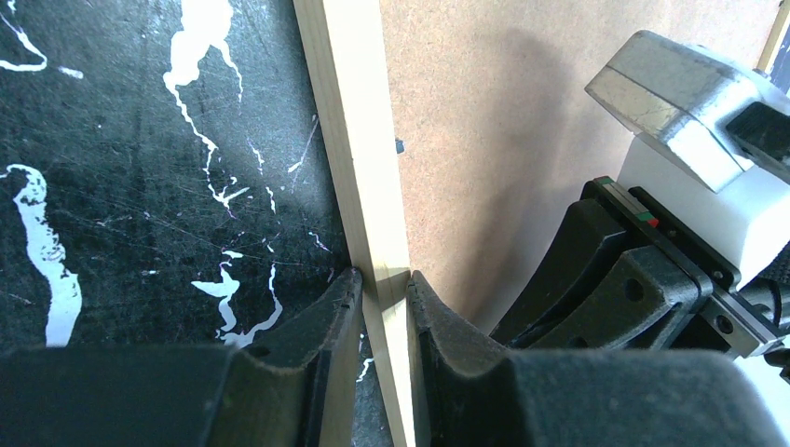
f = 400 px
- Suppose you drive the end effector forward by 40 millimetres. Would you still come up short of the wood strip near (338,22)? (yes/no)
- No
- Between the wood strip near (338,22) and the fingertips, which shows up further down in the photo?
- The fingertips
